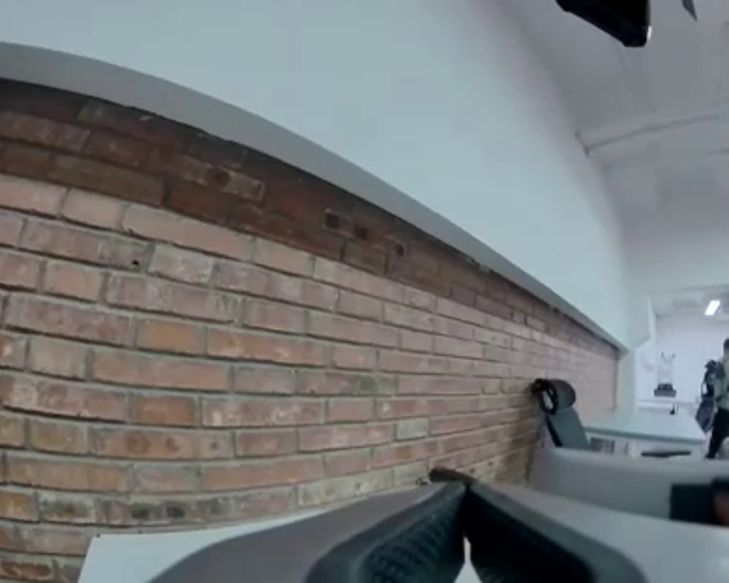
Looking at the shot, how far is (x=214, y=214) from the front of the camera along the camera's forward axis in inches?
20.61

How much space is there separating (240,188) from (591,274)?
166.7cm

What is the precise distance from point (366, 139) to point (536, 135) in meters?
0.98

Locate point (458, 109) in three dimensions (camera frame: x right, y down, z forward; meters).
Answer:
(0.236, -0.540, 0.745)

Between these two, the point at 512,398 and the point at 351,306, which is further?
the point at 512,398

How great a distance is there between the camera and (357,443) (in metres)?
0.57

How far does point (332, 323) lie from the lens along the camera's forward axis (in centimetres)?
60.7

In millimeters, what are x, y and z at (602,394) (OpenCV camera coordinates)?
(1844, 782, 1594)

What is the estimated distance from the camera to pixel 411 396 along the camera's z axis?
0.67 m

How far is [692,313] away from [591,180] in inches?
211.86

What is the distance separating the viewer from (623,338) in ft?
5.65

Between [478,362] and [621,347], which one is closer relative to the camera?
[478,362]

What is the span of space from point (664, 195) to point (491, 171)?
309.3cm

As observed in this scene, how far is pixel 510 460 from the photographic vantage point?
2.746ft

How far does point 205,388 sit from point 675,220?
3.78 meters

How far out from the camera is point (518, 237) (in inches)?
32.72

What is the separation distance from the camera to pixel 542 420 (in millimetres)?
1008

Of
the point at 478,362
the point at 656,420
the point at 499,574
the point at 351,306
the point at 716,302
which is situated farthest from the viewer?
the point at 716,302

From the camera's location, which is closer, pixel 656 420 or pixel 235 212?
pixel 235 212

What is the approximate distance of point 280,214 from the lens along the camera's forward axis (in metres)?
0.59

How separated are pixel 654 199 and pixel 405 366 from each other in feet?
10.90

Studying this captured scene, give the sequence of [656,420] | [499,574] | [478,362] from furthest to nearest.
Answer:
[656,420] → [478,362] → [499,574]

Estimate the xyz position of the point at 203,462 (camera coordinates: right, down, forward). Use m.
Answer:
(-0.295, 0.272, 0.431)
